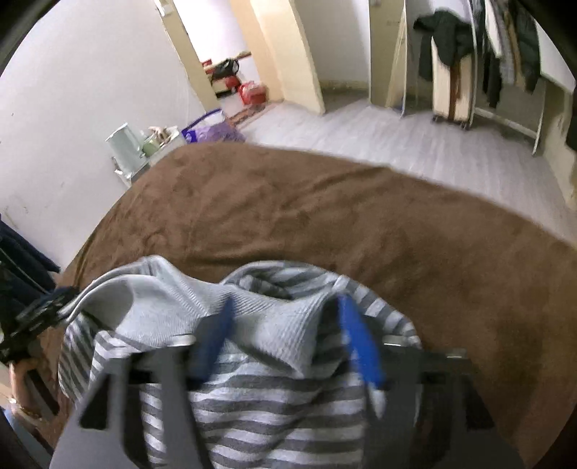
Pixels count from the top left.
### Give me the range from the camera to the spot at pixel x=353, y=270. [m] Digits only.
0.202

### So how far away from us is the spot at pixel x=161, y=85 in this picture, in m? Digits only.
1.039

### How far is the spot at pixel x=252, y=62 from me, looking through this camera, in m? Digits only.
2.541

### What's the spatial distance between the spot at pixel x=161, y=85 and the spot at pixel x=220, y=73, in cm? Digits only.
244.5

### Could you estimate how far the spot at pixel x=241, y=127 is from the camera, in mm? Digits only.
1765

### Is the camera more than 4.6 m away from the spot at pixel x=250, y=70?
No.

